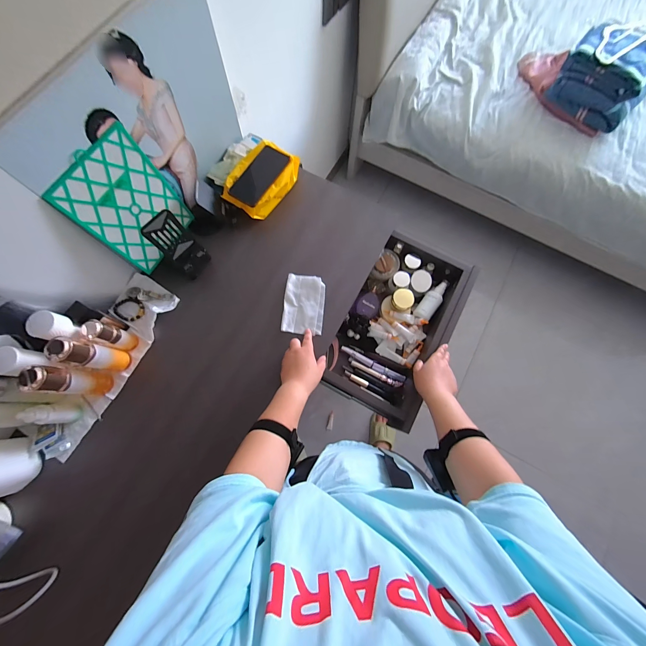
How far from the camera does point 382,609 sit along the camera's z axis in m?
0.201

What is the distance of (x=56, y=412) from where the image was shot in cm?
53.3

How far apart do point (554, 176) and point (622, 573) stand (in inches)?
79.35

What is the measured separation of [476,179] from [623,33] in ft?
2.190

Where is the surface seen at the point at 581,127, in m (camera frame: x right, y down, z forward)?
(1.047, -0.792, 1.162)

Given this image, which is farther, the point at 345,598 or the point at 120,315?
the point at 120,315

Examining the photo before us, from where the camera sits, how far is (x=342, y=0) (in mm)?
932

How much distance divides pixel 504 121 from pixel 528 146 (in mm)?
139

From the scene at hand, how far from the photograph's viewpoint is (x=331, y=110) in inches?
51.84

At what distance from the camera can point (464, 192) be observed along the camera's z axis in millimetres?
1410

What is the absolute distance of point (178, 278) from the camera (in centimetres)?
67.6

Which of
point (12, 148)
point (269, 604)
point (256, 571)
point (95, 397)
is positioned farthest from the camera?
point (95, 397)

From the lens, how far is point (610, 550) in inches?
59.85

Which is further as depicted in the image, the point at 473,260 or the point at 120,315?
the point at 473,260

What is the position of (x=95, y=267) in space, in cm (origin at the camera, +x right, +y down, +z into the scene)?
(-44.1, -10.8, 55.7)

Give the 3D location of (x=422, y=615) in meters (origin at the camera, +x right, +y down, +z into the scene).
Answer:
(0.068, 0.200, 0.197)

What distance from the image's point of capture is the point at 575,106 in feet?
3.721

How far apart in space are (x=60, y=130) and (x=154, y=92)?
174mm

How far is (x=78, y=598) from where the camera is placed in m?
0.504

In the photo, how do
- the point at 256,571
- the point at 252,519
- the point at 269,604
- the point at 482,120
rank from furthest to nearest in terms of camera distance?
the point at 482,120 > the point at 252,519 > the point at 256,571 > the point at 269,604

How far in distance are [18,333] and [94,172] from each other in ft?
0.981

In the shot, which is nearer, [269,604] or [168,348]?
[269,604]

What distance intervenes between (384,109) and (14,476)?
5.263ft
